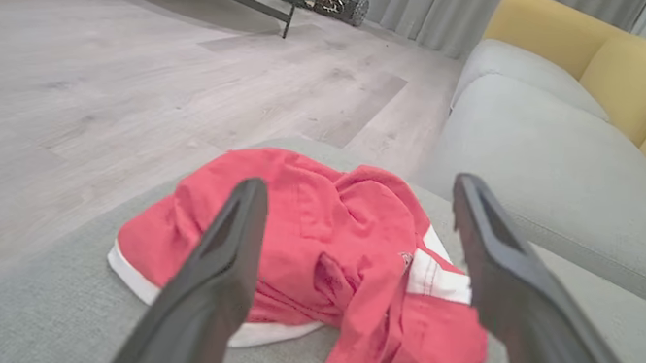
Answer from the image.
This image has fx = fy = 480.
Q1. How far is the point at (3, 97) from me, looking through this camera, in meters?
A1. About 1.072 meters

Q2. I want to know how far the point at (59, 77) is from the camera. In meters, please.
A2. About 1.234 meters

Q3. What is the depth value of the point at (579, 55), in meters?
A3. About 2.563 meters

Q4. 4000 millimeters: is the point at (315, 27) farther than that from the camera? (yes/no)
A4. No

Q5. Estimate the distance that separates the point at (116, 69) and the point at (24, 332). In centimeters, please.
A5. About 127.7 centimeters

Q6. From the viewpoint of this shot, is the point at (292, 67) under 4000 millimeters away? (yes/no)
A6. Yes

